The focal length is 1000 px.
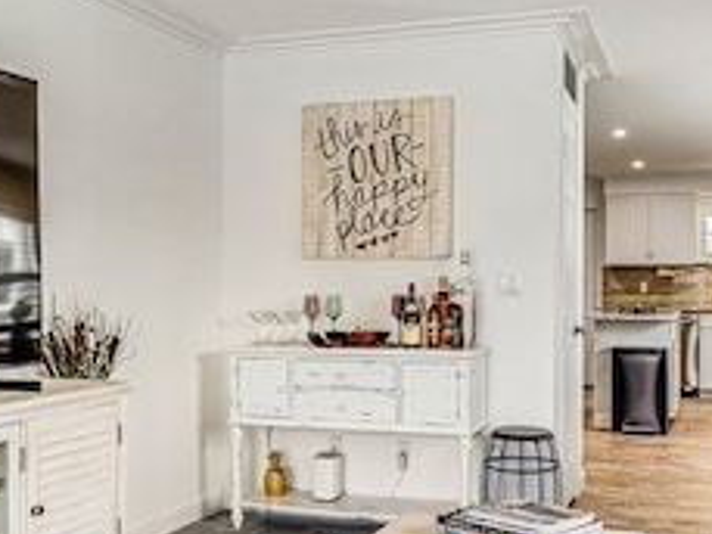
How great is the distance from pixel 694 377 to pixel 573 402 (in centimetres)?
588

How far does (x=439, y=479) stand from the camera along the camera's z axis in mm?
4981

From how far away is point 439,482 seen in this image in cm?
498

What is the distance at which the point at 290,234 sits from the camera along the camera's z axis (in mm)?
5331

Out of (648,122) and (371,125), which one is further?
(648,122)

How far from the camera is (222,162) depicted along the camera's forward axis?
5.41 m

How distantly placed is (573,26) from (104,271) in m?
2.53

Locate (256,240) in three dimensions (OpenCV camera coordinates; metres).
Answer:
(-0.54, -0.14, 5.38)

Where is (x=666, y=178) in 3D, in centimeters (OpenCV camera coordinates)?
(357, -101, 1155)

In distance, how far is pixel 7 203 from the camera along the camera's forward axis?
336 centimetres

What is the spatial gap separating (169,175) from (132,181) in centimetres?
35

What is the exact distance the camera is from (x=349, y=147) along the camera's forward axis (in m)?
5.21

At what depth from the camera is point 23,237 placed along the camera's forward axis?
3.44m

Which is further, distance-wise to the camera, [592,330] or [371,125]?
[592,330]

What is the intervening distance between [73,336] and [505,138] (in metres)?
2.31

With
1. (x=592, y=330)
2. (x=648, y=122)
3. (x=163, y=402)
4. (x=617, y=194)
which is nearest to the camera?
(x=163, y=402)

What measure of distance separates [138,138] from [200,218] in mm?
686

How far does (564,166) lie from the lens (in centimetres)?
505

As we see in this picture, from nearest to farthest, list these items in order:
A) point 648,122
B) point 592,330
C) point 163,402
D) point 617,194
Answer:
1. point 163,402
2. point 648,122
3. point 592,330
4. point 617,194

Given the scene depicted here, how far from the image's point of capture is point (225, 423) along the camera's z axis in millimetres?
5307

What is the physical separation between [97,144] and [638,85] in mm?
3625

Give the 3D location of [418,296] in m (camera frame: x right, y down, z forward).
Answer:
(0.31, 0.15, 5.03)
